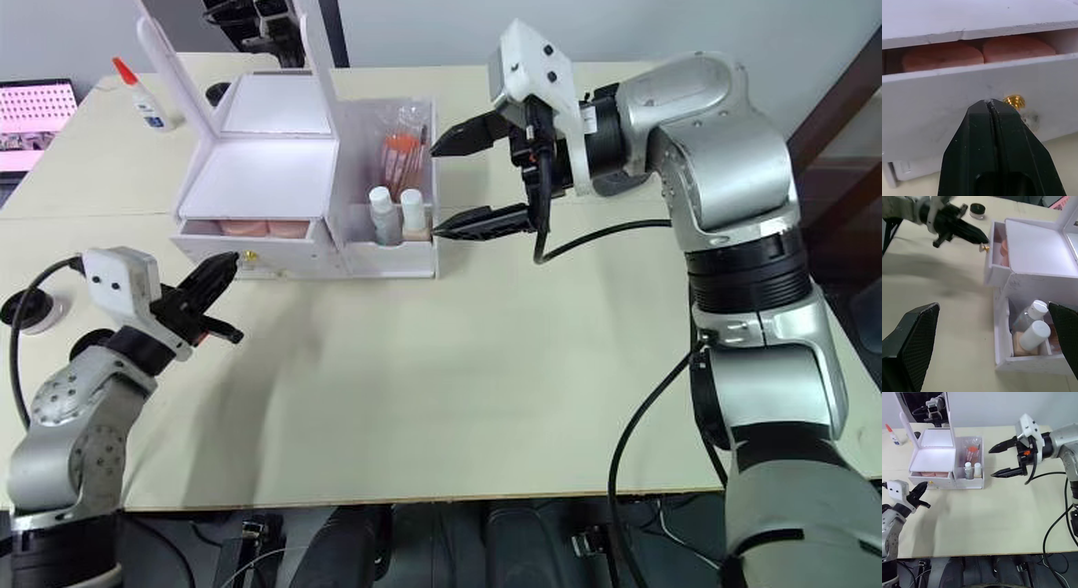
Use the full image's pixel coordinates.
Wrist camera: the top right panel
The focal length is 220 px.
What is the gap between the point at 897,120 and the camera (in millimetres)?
96

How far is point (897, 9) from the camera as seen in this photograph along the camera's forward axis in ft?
0.468

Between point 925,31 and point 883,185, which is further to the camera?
point 883,185

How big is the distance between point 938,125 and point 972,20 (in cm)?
6.6

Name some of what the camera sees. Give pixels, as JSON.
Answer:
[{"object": "brass knob", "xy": [1013, 102]}]

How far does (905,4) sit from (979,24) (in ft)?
0.222

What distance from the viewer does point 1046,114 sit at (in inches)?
4.94

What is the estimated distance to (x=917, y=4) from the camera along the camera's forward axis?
6.02 inches

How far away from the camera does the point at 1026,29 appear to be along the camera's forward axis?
0.127 m

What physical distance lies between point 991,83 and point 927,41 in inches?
1.60

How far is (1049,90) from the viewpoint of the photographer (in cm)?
11.4

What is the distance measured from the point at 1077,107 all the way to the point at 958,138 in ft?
0.294

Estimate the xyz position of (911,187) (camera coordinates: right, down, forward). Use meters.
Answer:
(-0.054, 0.069, 0.169)

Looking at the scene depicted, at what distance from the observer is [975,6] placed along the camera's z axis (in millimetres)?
152

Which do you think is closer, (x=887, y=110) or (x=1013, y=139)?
(x=1013, y=139)

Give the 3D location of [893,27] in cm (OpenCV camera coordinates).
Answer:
(-4.8, -4.0, 11.7)

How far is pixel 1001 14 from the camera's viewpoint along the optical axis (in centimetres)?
13.9
